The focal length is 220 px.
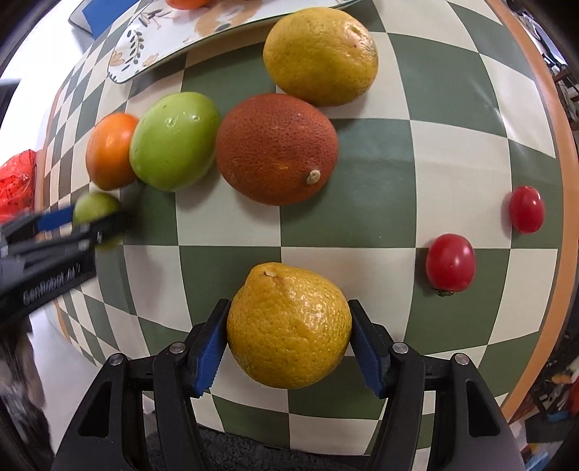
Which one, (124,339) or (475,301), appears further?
(124,339)

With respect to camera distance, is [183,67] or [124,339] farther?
[124,339]

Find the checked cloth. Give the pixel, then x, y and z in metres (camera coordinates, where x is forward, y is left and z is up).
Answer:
[398, 174], at (0.104, -0.059, 0.038)

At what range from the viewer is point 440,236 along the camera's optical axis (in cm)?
9.9

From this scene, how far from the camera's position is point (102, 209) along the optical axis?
116 mm

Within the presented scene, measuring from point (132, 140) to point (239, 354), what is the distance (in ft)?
0.409

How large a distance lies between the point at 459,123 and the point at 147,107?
23.4cm

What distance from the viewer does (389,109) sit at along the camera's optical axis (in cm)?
9.8

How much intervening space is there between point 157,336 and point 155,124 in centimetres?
18.3

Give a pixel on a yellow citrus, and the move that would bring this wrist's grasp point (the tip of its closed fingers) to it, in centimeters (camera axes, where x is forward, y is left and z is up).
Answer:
(289,326), offset (-5.0, 0.0, 0.7)

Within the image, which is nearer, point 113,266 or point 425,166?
point 425,166

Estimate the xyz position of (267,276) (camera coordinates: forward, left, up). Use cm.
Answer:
(9.0, 0.8, -1.2)

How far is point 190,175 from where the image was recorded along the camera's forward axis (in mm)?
109

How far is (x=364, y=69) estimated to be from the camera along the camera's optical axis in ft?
0.230

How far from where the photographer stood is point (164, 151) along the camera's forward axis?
9.0 cm

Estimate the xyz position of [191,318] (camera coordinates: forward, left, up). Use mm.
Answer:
(157, 75, -57)

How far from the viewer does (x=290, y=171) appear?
8.1 centimetres

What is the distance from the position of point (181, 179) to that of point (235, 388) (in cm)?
16.8

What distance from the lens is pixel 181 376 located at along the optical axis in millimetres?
61

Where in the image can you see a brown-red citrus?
(276, 148)
